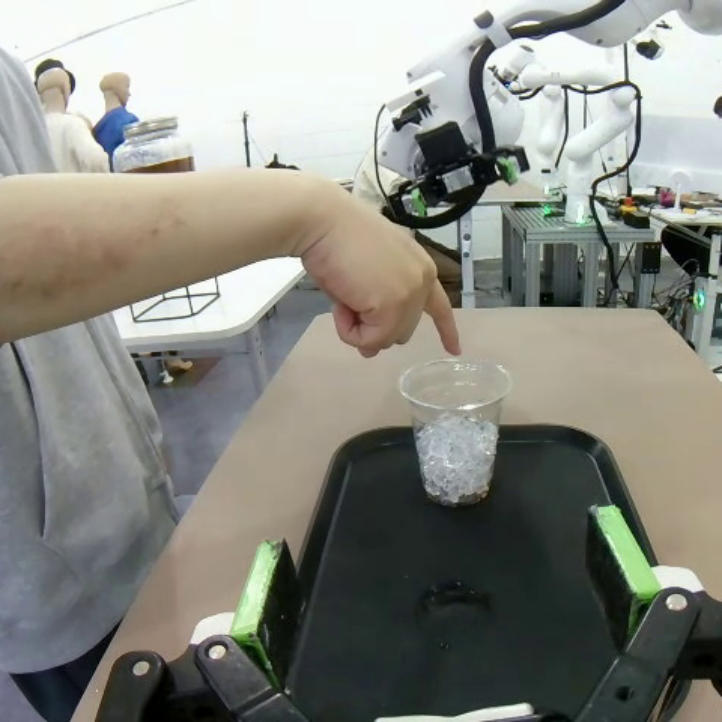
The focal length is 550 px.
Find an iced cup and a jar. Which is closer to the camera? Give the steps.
Iced cup: pixel (448, 424), depth: about 40.6 cm
Jar: pixel (155, 149), depth: about 83.4 cm
Depths: 40.6 < 83.4
Closer: iced cup
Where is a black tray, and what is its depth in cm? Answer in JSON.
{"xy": [442, 609], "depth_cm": 35.7}
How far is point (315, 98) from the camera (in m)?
3.515
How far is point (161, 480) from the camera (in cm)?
53.7
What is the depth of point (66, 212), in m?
0.235
